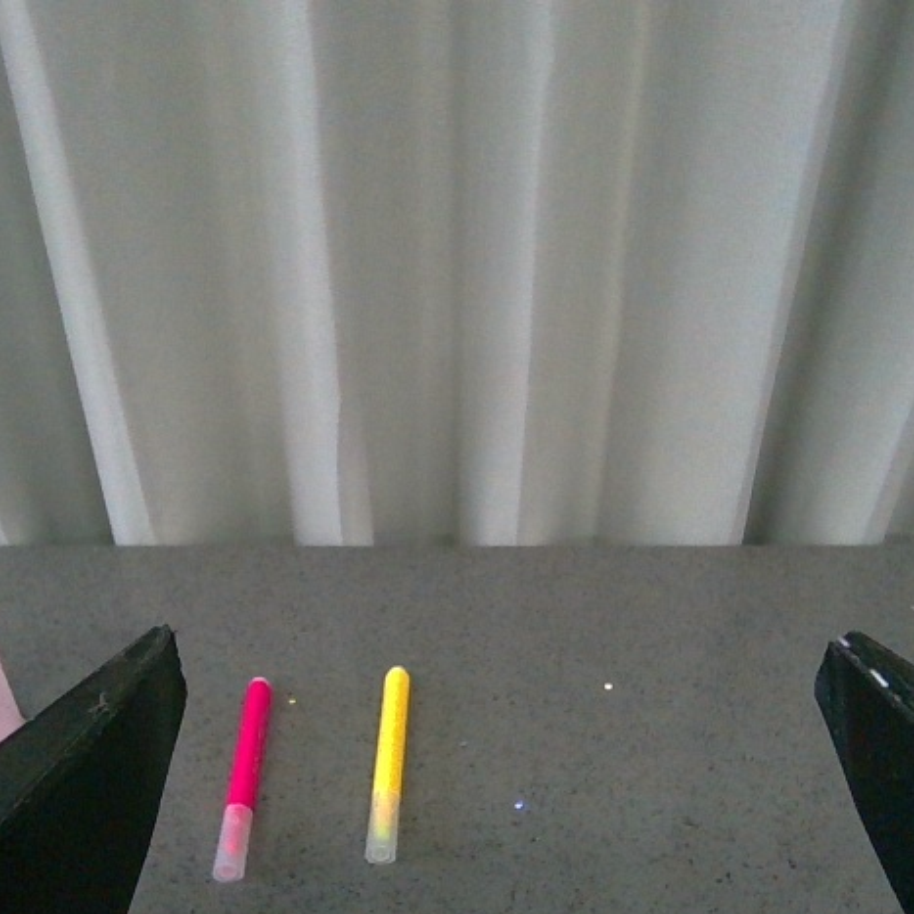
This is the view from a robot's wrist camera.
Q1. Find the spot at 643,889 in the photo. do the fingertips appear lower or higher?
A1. Higher.

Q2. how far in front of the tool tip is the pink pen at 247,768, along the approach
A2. 21.4 cm.

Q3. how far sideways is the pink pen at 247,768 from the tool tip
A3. 10.6 cm left.

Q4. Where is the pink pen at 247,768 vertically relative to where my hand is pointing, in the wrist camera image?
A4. 28.2 cm down.

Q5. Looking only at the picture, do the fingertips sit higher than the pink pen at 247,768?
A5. Yes.

